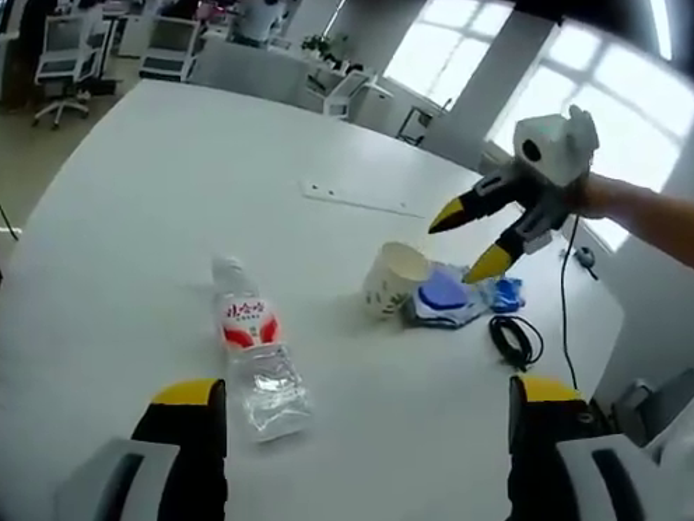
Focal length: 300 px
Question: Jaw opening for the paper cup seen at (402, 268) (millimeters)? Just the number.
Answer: 57

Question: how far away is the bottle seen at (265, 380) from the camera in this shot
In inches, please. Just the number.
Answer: 7.9

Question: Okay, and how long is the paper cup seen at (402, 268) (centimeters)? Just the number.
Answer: 9.6

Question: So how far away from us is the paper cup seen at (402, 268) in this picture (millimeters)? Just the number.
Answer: 332

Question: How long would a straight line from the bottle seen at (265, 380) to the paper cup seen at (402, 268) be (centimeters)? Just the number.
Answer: 19.3

